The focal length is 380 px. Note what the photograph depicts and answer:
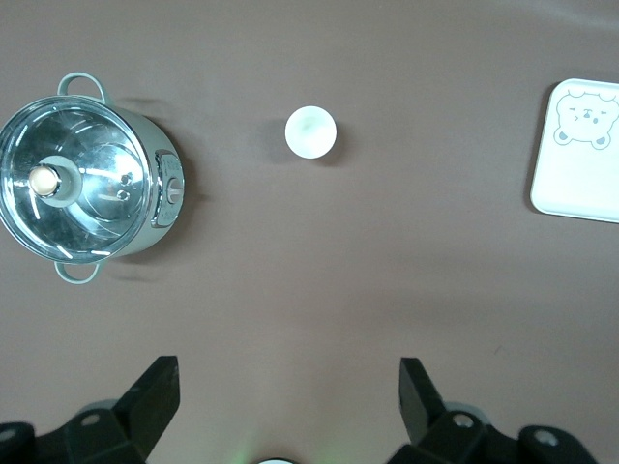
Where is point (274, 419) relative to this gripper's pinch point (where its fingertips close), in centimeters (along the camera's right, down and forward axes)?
(-6.3, 28.5, 54.4)

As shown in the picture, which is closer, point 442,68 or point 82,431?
point 82,431

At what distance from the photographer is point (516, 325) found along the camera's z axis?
2.184 feet

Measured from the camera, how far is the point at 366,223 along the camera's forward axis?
2.156 ft

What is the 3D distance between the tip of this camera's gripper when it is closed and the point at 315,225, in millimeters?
505

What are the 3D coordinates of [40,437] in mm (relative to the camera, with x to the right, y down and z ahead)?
(-78, 58, 106)

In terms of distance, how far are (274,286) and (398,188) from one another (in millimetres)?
280

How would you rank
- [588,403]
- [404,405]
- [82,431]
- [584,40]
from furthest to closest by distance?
[588,403] > [584,40] > [404,405] > [82,431]

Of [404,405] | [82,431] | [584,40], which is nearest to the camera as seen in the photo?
[82,431]

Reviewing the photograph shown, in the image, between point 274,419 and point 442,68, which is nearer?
point 442,68

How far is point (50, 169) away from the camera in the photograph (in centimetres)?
48.4

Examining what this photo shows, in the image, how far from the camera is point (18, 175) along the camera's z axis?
53.8 cm

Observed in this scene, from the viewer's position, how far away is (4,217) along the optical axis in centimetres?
54.1

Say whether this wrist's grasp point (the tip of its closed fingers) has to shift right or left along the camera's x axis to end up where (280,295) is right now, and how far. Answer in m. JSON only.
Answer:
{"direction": "left", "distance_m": 0.047}

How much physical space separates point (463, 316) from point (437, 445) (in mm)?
630

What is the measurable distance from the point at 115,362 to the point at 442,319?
0.617 metres

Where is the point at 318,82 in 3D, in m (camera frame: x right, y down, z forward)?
(0.010, -0.260, 0.633)

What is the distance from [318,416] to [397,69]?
0.638m

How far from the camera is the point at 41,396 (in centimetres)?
72.5

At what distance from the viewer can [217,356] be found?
699 mm

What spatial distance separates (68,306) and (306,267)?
0.457 metres

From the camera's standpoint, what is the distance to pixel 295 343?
689mm

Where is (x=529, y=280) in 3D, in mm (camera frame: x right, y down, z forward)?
(382, 79, 655)

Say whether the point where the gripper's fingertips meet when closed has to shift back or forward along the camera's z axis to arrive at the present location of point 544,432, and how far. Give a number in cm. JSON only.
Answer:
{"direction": "back", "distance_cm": 7.0}

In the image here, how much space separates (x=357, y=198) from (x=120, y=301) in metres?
0.476

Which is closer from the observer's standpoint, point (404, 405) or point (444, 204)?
point (404, 405)

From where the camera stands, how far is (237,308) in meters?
0.686
